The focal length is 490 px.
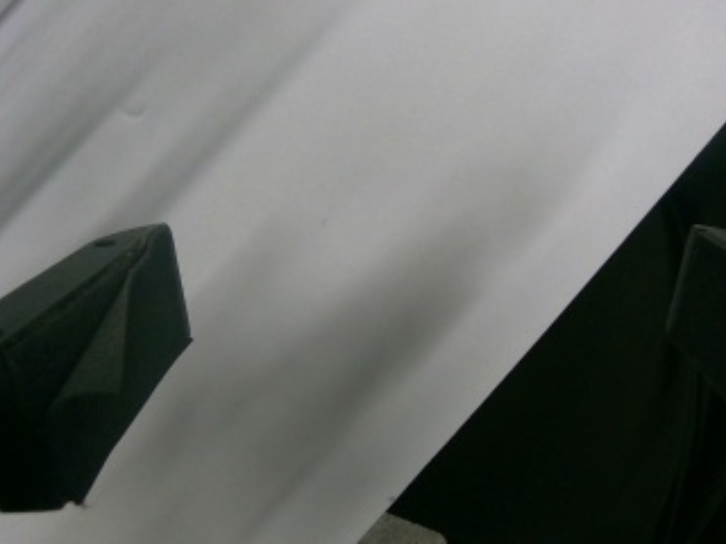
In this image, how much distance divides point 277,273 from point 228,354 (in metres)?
0.023

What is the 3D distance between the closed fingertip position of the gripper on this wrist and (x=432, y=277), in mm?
22

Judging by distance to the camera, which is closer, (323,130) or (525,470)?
(323,130)

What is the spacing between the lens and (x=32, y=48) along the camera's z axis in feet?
0.336

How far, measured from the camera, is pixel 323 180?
0.387 feet

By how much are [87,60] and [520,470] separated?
23.6 centimetres

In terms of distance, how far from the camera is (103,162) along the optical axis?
0.357ft

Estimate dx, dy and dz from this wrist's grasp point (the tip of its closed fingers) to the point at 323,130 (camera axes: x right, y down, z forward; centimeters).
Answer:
(-2.3, -2.8, 0.9)

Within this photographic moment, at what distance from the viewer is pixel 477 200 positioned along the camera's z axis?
0.126 m

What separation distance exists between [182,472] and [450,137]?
0.351 feet

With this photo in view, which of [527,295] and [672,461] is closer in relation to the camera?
[527,295]

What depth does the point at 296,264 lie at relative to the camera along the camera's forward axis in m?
0.121

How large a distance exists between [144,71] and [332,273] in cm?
5.9

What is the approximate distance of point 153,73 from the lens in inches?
4.21

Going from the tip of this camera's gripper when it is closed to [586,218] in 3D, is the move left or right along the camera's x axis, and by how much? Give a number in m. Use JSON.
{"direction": "right", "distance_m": 0.048}

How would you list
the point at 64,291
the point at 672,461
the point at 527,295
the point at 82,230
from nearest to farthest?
1. the point at 64,291
2. the point at 82,230
3. the point at 527,295
4. the point at 672,461

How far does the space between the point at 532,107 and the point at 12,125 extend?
11.6 cm

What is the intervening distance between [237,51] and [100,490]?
10.8 centimetres

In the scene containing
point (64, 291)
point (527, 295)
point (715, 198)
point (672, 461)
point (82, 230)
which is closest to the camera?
point (64, 291)

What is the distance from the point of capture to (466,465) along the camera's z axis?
23.3 cm

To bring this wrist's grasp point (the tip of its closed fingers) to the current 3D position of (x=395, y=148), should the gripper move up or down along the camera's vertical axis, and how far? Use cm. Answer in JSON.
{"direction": "up", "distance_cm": 2.6}

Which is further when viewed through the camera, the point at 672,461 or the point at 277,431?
the point at 672,461

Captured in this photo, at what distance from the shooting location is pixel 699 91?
13.1cm

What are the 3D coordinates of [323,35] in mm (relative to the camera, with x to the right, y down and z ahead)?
(-9, -53, 111)

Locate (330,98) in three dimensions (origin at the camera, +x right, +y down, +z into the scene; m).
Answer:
(-0.007, -0.040, 0.114)

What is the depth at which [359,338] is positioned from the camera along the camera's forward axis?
0.128 meters

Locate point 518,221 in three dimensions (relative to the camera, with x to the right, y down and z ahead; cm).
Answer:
(4.2, -1.4, 12.9)
